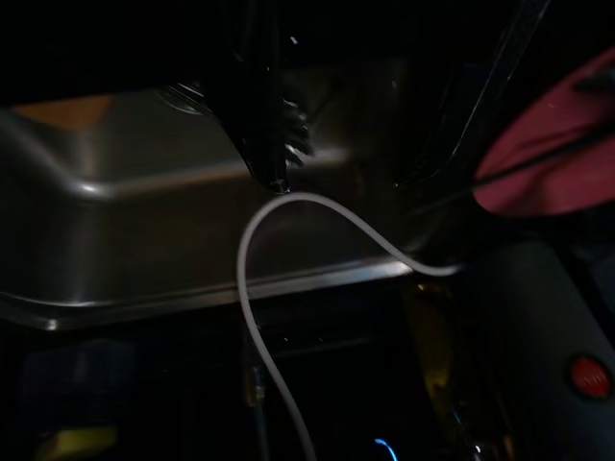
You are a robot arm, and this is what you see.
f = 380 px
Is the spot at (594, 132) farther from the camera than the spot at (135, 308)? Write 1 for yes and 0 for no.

0

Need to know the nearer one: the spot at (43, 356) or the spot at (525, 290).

The spot at (525, 290) is nearer.

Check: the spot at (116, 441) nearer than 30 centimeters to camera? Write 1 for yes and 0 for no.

0

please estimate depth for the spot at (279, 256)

Estimated at 53.0 centimeters.

